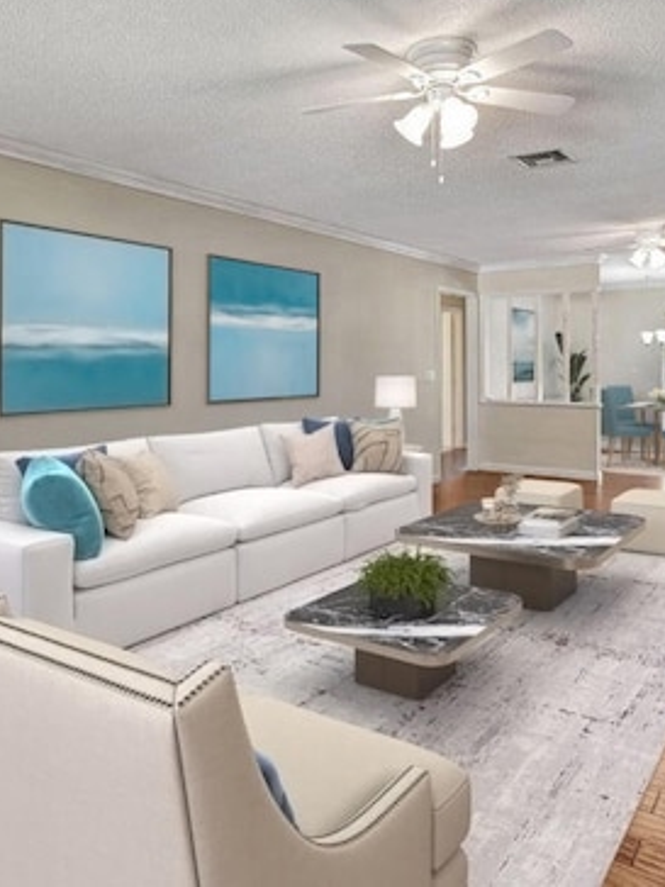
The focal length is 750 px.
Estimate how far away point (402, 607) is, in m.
2.94
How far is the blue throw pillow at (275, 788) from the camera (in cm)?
120.9
